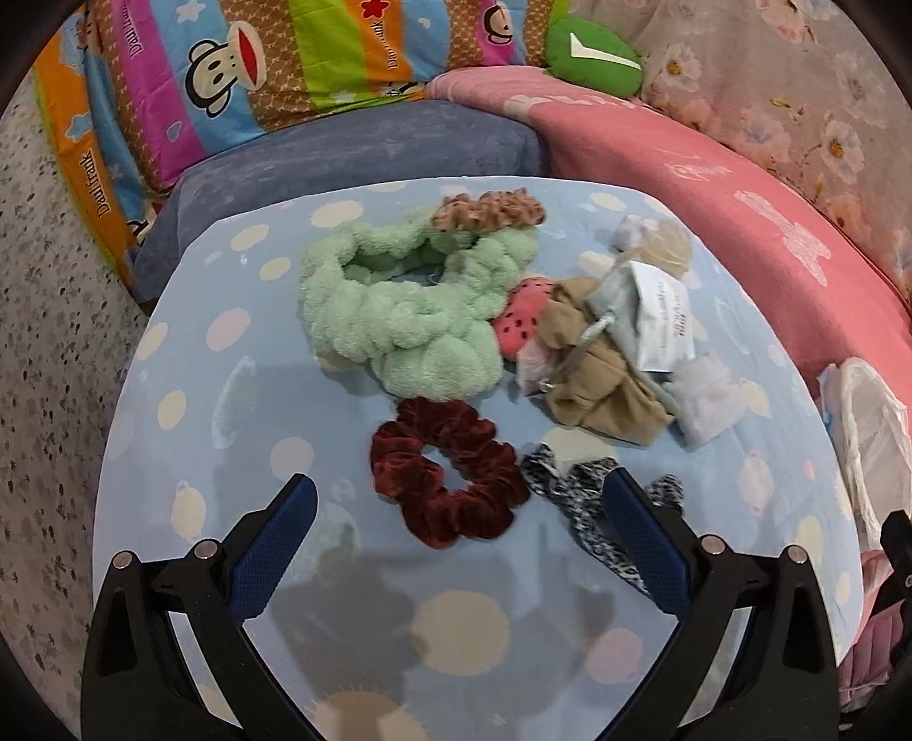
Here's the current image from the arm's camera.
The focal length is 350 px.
How wide does the dark red velvet scrunchie near (438,516) measure (centimeters)? Just the number.

6.2

Any idea how far the green scrunchie near (428,341) is from the brown scrunchie near (499,209) (centimeters)? Just the number.

8.9

Which one is closer up, the brown scrunchie near (499,209) or the dark red velvet scrunchie near (438,516)?

dark red velvet scrunchie

